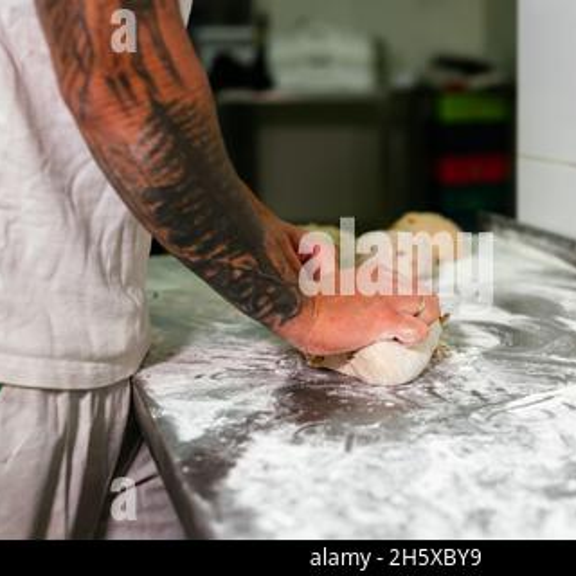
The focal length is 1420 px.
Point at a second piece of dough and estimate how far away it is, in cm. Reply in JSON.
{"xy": [386, 360], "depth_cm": 197.0}
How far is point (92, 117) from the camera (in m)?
1.771
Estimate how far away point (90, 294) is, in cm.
195.3
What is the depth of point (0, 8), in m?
1.847
